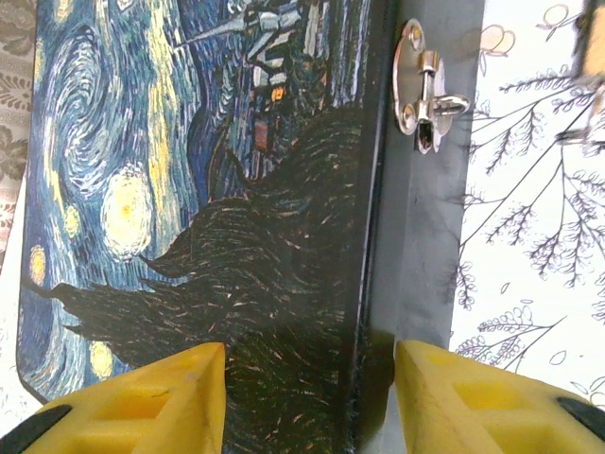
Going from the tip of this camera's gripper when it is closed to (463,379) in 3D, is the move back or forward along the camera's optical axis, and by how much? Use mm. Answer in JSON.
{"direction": "back", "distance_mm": 23}

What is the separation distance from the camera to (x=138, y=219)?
4.95 inches

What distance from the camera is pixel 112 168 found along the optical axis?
13.5 centimetres

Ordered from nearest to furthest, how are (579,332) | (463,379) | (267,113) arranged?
1. (463,379)
2. (267,113)
3. (579,332)

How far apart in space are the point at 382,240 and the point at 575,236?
8.0 cm

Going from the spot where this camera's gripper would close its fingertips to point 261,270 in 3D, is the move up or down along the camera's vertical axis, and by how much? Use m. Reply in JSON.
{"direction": "up", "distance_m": 0.023}

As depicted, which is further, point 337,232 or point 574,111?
point 574,111

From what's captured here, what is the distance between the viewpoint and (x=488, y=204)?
136 millimetres

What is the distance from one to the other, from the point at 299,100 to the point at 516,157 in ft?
0.288

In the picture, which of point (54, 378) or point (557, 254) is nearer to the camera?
point (557, 254)

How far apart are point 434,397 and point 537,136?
105 mm

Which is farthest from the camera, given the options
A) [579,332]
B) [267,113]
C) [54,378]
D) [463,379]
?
[54,378]

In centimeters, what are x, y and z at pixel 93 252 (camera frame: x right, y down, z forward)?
(-8.3, 0.9, 14.2)

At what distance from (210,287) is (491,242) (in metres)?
0.101

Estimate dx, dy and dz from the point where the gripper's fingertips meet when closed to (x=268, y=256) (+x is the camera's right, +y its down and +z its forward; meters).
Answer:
(-0.011, -0.027, 0.002)

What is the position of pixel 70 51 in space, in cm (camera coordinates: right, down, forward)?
(-9.8, -7.3, 15.1)

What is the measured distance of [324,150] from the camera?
0.087 m

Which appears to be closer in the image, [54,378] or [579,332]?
[579,332]

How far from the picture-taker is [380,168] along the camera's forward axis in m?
0.081

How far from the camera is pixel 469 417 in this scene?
5.9 centimetres

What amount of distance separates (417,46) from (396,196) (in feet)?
0.117

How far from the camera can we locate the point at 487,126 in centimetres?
13.7

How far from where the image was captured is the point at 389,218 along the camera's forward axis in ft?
0.289

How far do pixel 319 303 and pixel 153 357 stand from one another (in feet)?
0.209

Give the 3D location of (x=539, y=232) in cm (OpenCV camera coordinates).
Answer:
(8.1, 0.2, 12.7)

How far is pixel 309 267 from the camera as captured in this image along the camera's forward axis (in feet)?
0.294

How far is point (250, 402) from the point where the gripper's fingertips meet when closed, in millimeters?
22
